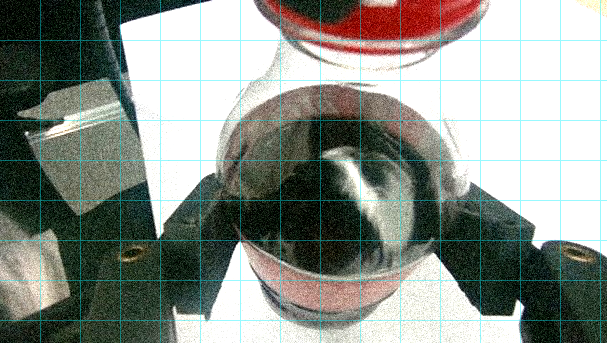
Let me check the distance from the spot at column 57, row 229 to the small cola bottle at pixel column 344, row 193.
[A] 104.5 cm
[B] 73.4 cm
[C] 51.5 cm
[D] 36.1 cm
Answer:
D
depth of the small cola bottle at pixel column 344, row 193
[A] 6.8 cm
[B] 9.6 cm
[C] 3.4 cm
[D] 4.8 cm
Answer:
A
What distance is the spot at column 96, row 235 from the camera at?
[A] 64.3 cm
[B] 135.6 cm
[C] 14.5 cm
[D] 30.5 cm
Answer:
D
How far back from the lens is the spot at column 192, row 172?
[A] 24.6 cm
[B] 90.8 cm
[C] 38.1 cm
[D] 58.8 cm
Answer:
A
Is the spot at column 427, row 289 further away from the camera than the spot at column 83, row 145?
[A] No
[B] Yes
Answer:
A
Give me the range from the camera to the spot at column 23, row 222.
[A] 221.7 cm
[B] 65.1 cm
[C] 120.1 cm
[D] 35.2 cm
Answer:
D
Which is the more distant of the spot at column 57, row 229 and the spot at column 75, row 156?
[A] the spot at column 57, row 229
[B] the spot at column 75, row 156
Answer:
B
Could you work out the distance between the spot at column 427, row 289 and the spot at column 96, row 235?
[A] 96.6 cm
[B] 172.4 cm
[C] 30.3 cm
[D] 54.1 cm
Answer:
C
